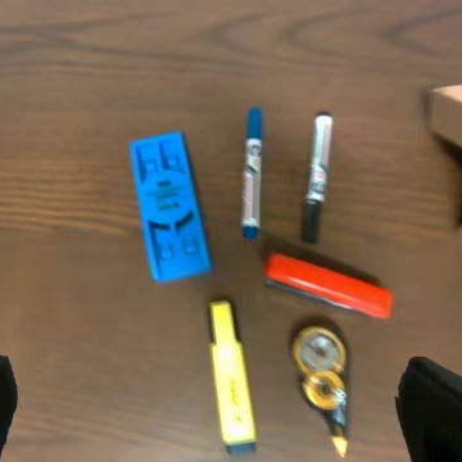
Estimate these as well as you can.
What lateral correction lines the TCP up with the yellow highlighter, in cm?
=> right: 2.0 centimeters
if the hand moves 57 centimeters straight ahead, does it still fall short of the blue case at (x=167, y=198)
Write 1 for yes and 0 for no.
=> 0
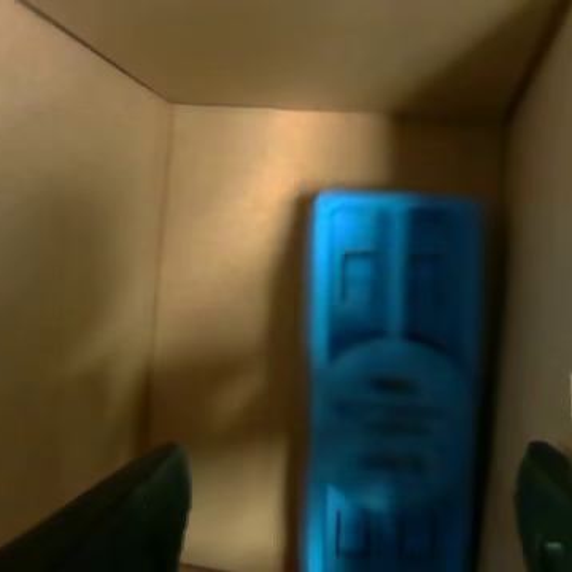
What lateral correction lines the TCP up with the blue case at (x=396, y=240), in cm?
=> right: 1.5 centimeters
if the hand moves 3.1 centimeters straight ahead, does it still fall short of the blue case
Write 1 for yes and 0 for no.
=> 1
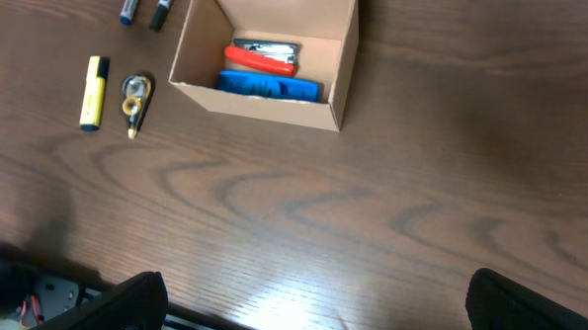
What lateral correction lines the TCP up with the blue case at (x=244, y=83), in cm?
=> left: 9.4 centimeters
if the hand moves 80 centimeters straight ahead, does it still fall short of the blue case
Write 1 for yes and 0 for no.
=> 0
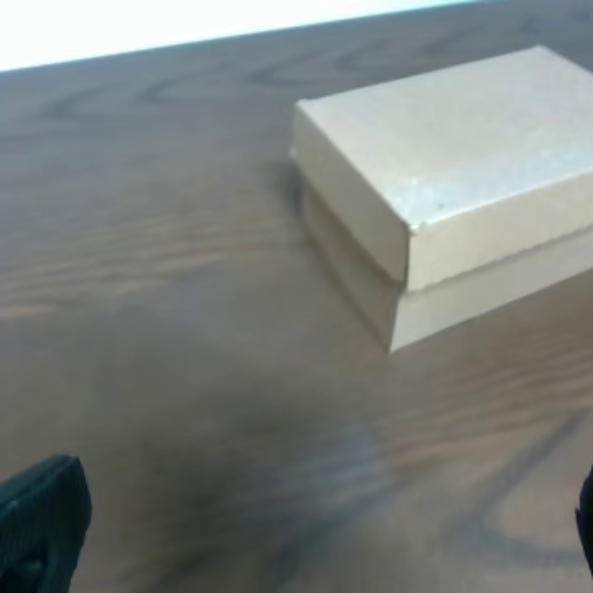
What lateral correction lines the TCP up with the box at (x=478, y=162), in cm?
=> right: 7.9 centimeters
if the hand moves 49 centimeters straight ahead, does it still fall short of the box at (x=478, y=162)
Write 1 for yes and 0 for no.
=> 0
